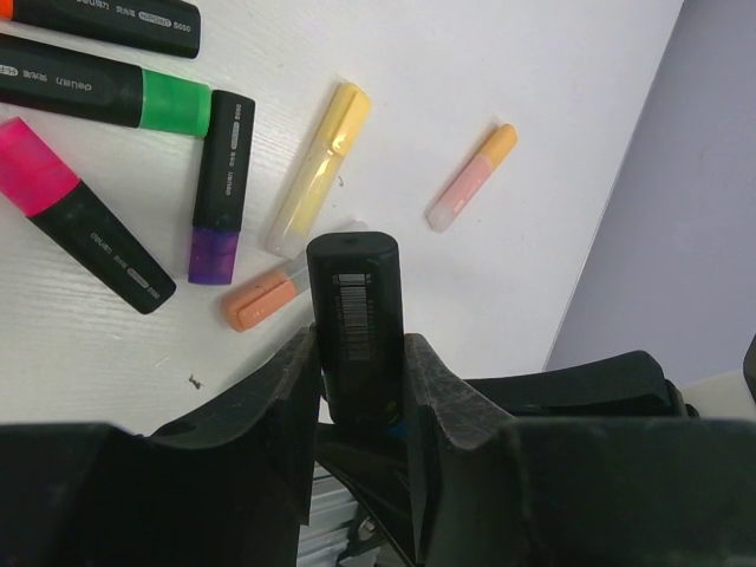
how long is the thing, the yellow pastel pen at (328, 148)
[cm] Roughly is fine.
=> Approximately 12 cm
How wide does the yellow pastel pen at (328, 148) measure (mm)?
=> Approximately 22 mm
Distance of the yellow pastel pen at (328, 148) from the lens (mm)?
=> Approximately 288 mm
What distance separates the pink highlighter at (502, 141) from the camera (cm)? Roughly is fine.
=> Approximately 41 cm
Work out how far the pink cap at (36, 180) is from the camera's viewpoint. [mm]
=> Approximately 190 mm
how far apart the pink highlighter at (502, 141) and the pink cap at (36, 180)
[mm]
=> Approximately 341 mm
